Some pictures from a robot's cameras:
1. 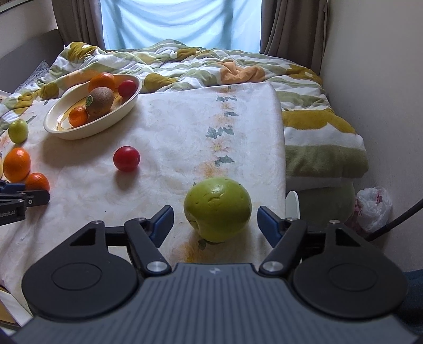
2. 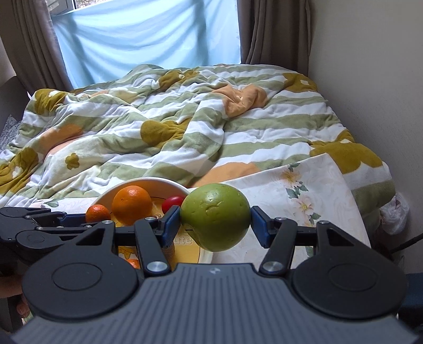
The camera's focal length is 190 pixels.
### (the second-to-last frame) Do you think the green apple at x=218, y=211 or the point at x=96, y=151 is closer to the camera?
green apple at x=218, y=211

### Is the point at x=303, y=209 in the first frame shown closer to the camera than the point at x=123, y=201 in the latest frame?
No

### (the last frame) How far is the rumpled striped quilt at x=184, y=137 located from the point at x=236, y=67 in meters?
0.698

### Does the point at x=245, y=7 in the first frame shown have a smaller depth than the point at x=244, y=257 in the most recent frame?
No

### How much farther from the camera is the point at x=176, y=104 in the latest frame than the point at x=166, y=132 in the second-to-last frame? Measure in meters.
0.551

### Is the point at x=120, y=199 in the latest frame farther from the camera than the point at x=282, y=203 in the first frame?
Yes

